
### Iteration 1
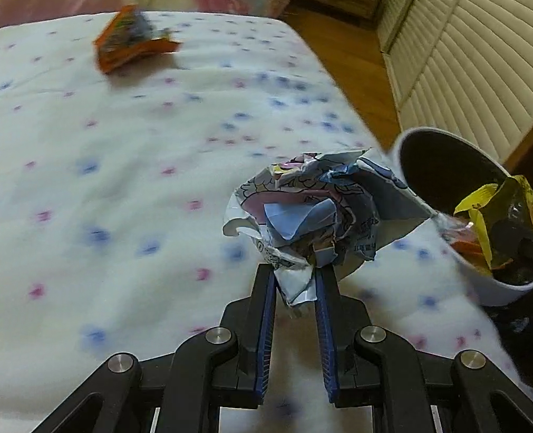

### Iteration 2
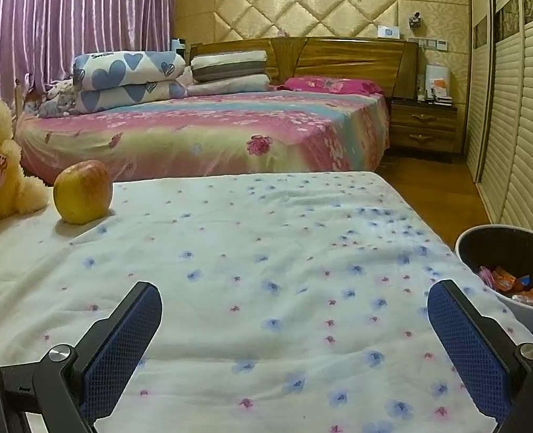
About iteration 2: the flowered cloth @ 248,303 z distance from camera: 27 centimetres
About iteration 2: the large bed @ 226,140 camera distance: 87 centimetres
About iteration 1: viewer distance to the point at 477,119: 70 centimetres
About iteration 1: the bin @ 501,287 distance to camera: 19 centimetres
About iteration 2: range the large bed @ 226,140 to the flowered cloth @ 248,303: 66 centimetres
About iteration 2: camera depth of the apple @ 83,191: 39 centimetres
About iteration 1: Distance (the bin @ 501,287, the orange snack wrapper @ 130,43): 35 centimetres
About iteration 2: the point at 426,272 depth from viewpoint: 29 centimetres
